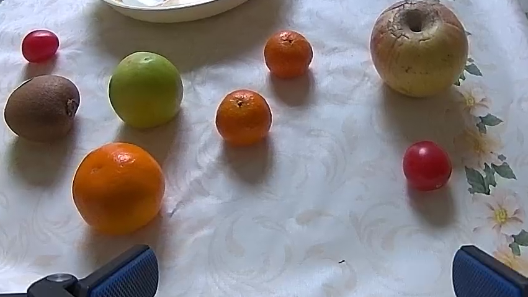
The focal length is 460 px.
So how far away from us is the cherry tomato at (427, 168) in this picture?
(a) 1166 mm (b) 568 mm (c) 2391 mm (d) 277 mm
d
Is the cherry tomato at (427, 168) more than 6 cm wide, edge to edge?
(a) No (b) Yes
a
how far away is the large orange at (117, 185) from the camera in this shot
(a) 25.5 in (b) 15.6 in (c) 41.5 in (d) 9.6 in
d
